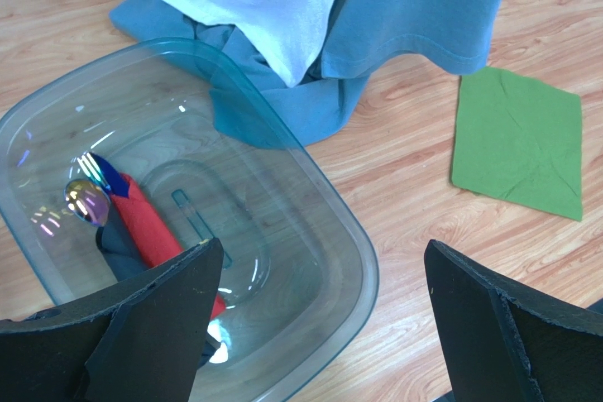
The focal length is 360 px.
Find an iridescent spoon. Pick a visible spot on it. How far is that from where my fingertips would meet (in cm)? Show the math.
Where the fingertips would meet: at (323, 250), depth: about 14.9 cm
Iridescent spoon: at (85, 196), depth: about 37.0 cm
Ahead = object depth - fingertip depth = 37.0 - 14.9 = 22.1 cm
Right of the fingertips: about -24.6 cm
Down from the fingertips: about -2.7 cm
Straight-line distance = sqrt(ahead^2 + right^2 + down^2) = sqrt(22.1^2 + (-24.6)^2 + (-2.7)^2) = 33.2 cm
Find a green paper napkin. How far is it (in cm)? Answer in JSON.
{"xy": [519, 121], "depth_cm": 51.4}
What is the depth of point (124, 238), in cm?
35.9
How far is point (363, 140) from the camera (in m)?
0.47
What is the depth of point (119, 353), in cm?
7.6
